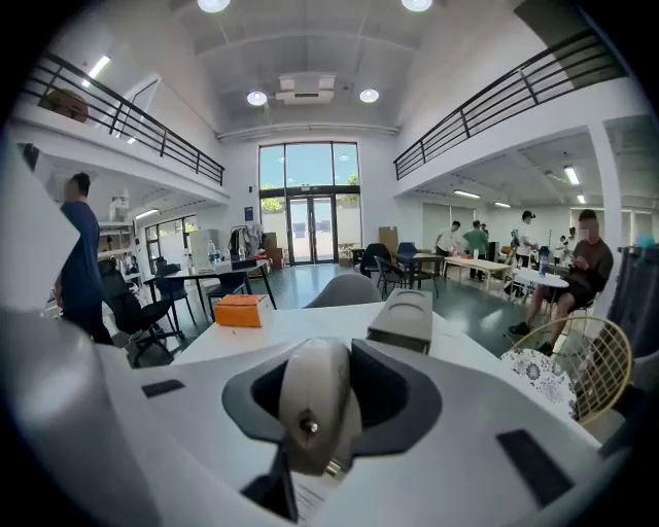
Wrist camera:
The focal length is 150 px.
Is point [227, 262] further away from the camera than point [351, 227]? Return a boolean.
false
Do you think point [303, 168] or point [469, 291] is closer to the camera?
Point [469, 291].
Depth to point [442, 311], please.
179 centimetres from the camera.
Depth difference? point [342, 238] vs. point [224, 334].
Something like 465 centimetres.
dist point [351, 227] to point [469, 291]?
368 centimetres or so.
How distant is point [224, 334] from point [442, 311]?
229 centimetres
From point [303, 168], how far is point [227, 262]?
Around 435 centimetres.
